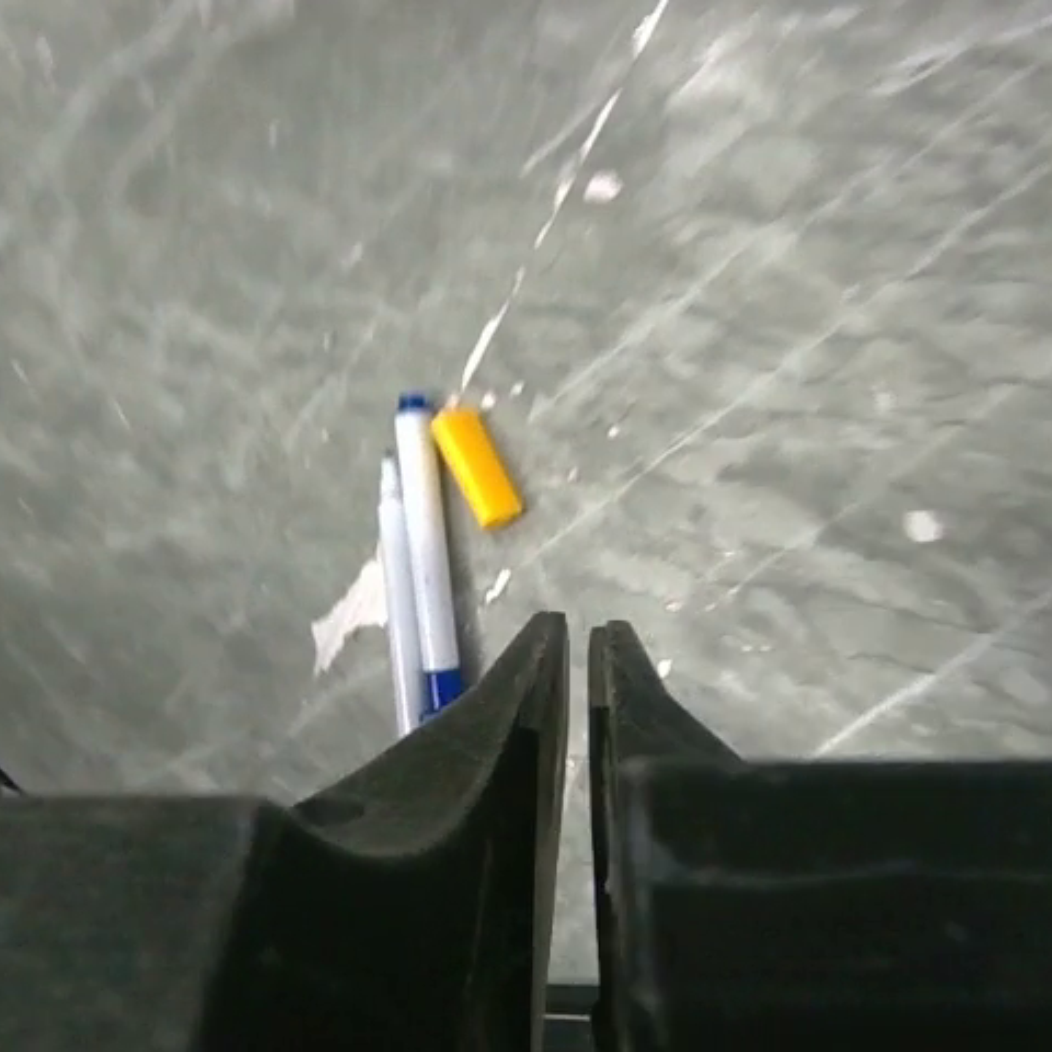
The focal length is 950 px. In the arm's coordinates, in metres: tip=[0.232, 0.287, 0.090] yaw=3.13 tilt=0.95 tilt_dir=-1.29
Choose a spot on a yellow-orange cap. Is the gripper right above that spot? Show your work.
Yellow-orange cap: pixel (476, 465)
Where the gripper would land: (724, 609)
Gap right in the picture ≈ -0.061 m
Gap up in the picture ≈ 0.035 m
Picture right, in the arm's axes = (cos(yaw), sin(yaw)) = (cos(3.13), sin(3.13)) = (-1.000, 0.012)
Picture up, in the arm's axes = (-sin(yaw), cos(yaw)) = (-0.012, -1.000)
Move = gap right × picture right + gap up × picture up = -0.061 × (-1.000, 0.012) + 0.035 × (-0.012, -1.000) = (0.061, -0.036) m
New position = tip + move = (0.232, 0.287) + (0.061, -0.036) = (0.293, 0.251) m
Distance to move = √(0.061² + (-0.036)²) = 0.071 m
Lined up (within 0.02 m)? 0.071 ≥ 0.02, so no
